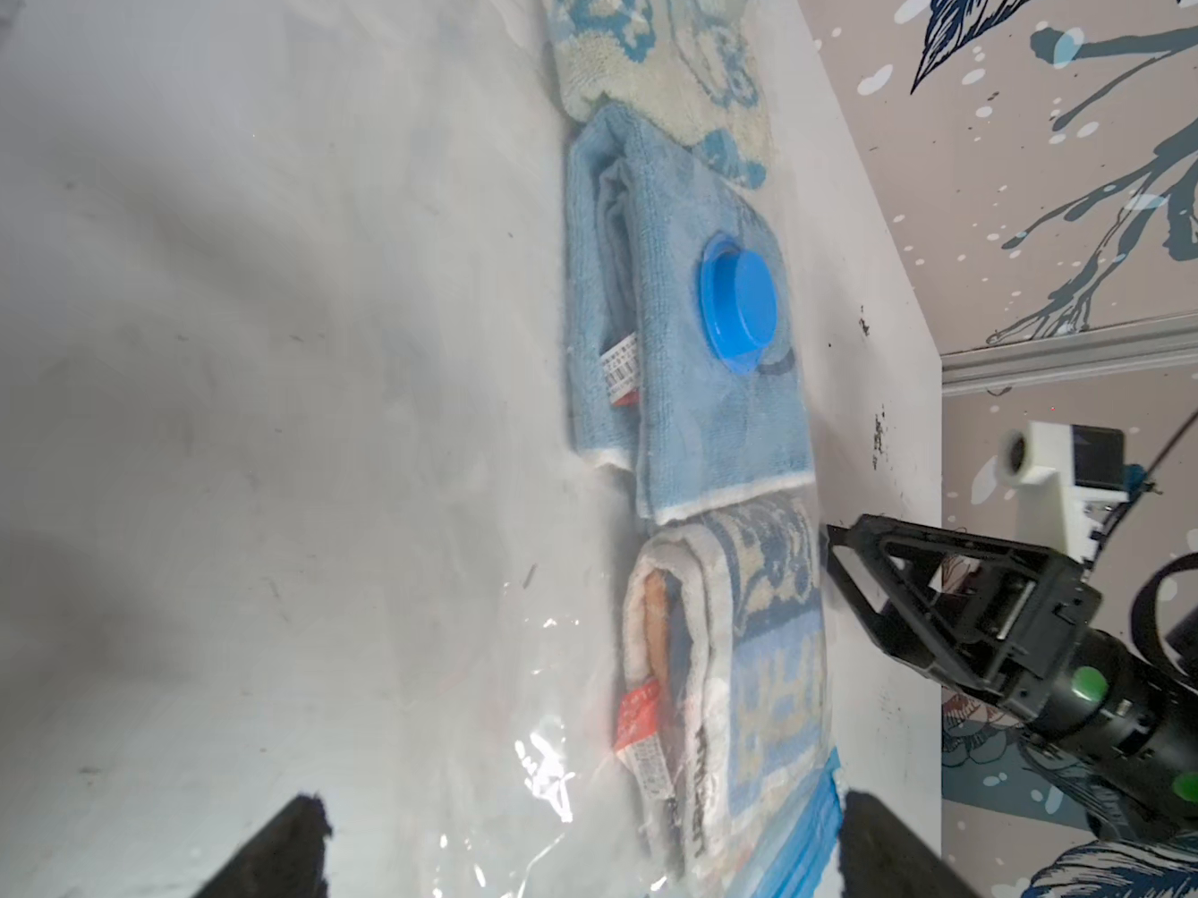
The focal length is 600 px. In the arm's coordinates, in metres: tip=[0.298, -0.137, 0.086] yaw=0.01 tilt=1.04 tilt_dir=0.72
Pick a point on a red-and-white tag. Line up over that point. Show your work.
Red-and-white tag: at (639, 757)
Going straight down, the gripper lands at: (334, 741)
Error right in the picture ~ 0.119 m
Error up in the picture ~ -0.028 m
Picture right, in the arm's axes = (cos(yaw), sin(yaw)) = (cos(0.01), sin(0.01)) = (1.000, 0.010)
Picture up, in the arm's axes = (-sin(yaw), cos(yaw)) = (-0.010, 1.000)
Move = error right * picture right + error up * picture up = 0.119 * (1.000, 0.010) + (-0.028) * (-0.010, 1.000) = (0.119, -0.027) m
Goal = tip + move = (0.298, -0.137) + (0.119, -0.027) = (0.417, -0.164) m
Length of the move = sqrt(0.119**2 + (-0.027)**2) = 0.122 m
Already lined up (within 0.02 m)? 0.122 >= 0.02, so no
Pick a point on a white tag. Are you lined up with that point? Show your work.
White tag: at (620, 376)
Going straight down, the gripper lands at: (334, 741)
Error right in the picture ~ 0.096 m
Error up in the picture ~ 0.101 m
Picture right, in the arm's axes = (cos(yaw), sin(yaw)) = (cos(0.01), sin(0.01)) = (1.000, 0.010)
Picture up, in the arm's axes = (-sin(yaw), cos(yaw)) = (-0.010, 1.000)
Move = error right * picture right + error up * picture up = 0.096 * (1.000, 0.010) + 0.101 * (-0.010, 1.000) = (0.095, 0.102) m
Goal = tip + move = (0.298, -0.137) + (0.095, 0.102) = (0.393, -0.035) m
Length of the move = sqrt(0.095**2 + 0.102**2) = 0.139 m
Lined up (within 0.02 m)? 0.139 >= 0.02, so no
